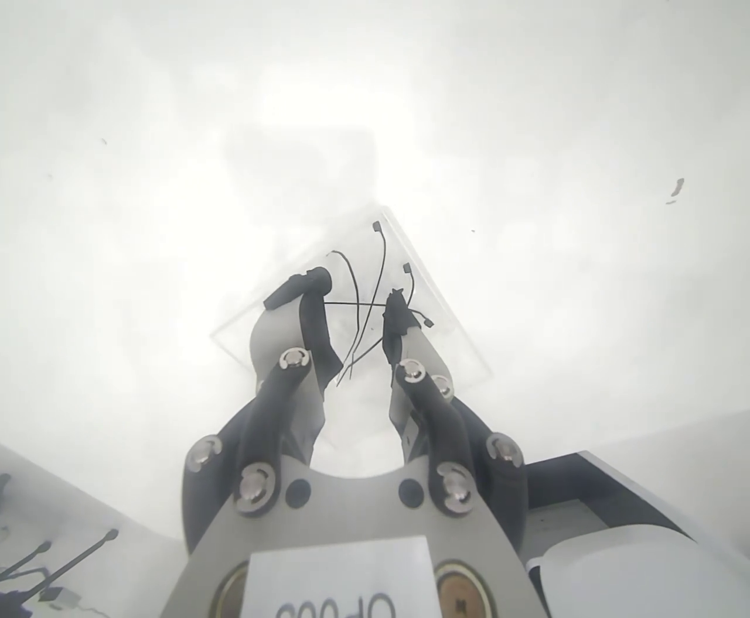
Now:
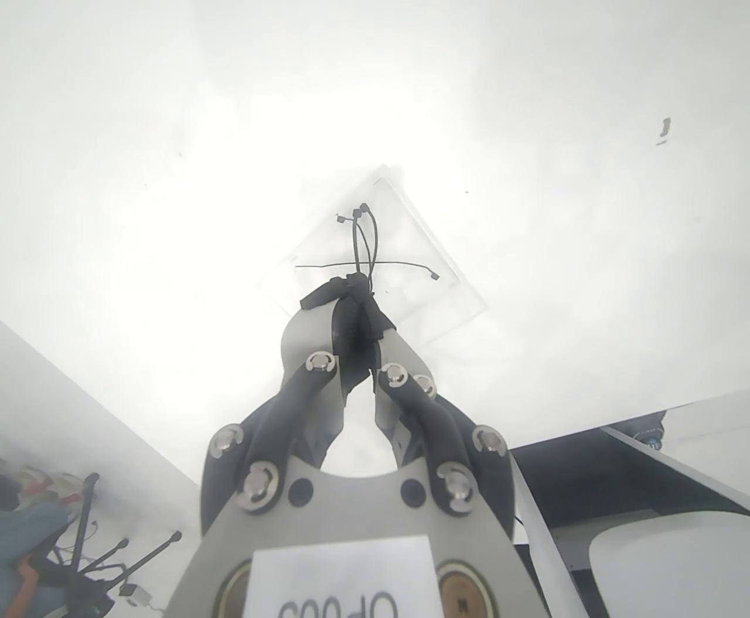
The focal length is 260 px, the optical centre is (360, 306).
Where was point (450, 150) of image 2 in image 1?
[463, 190]
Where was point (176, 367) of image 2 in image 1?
[104, 405]
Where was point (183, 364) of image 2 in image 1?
[115, 403]
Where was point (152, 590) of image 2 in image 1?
[82, 591]
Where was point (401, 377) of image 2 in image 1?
moved
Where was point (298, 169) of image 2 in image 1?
[277, 189]
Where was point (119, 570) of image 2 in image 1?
[40, 576]
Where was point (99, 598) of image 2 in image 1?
[14, 609]
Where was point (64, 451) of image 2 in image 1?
out of view
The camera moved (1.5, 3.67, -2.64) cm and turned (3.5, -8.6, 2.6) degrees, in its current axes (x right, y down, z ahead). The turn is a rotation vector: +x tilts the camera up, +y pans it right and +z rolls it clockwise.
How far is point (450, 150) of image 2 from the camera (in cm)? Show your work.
In image 1: (463, 190)
Lens distortion: small
With the camera's turn undone = (463, 190) rotated by (-3.5, 8.6, -2.6) degrees = (502, 195)
Shift in x = 502 - 450 = 52 px
Pixels from centre = 502 - 360 = 142 px
Depth = (focal length * move right - pixels from centre * move ahead) / shift = (260 * 1.5 - 142 * (-2.64)) / 52 = (390 - (-374.88)) / 52 = 764.88 / 52 = 14.7 cm
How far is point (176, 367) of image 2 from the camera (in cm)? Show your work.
In image 1: (104, 405)
Lens distortion: small
With the camera's turn undone = (104, 405) rotated by (-3.5, 8.6, -2.6) degrees = (171, 420)
Shift in y = 420 - 367 = 53 px
Pixels from centre = 420 - 306 = 114 px
Depth = (focal length * move down - pixels from centre * move ahead) / shift = (260 * 3.67 - 114 * (-2.64)) / 53 = (954.2 - (-300.96)) / 53 = 1255.16 / 53 = 23.7 cm
